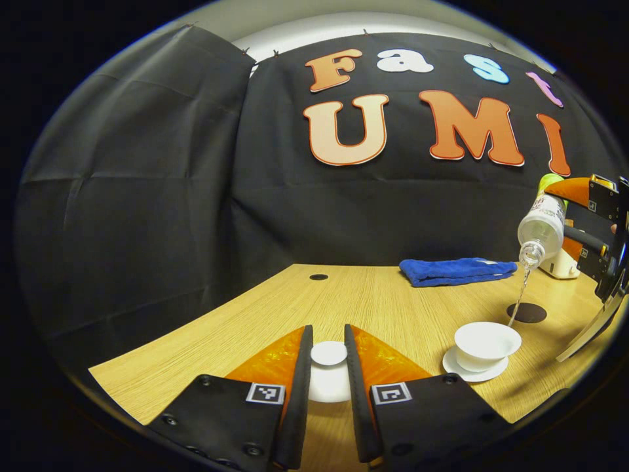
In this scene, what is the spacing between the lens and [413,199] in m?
0.632

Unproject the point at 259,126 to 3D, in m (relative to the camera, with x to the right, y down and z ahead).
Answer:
(-0.249, -0.545, 0.787)

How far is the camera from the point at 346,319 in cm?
37.0

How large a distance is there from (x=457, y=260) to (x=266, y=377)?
2.295 feet

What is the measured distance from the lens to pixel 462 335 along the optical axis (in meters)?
0.179

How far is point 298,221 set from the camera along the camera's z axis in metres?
0.794

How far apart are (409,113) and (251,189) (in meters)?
0.699

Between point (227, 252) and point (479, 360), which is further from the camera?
point (227, 252)

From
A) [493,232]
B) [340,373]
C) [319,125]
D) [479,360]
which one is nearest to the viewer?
[340,373]

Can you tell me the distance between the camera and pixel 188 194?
1.768 ft

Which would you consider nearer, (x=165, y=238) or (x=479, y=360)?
(x=479, y=360)

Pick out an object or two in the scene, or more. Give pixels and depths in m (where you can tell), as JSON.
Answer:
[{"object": "worktop", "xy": [364, 301], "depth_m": 0.447}, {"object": "lid", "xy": [329, 354], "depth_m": 0.102}, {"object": "coaster", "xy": [527, 313]}, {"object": "teacup", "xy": [487, 344]}]

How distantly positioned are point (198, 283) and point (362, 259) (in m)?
0.557

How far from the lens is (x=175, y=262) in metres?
0.482

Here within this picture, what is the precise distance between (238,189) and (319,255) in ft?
1.472

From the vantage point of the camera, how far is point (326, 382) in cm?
8.1

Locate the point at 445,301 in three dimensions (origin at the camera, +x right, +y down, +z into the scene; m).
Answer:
(0.300, 0.171, 0.394)

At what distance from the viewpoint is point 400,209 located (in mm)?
654
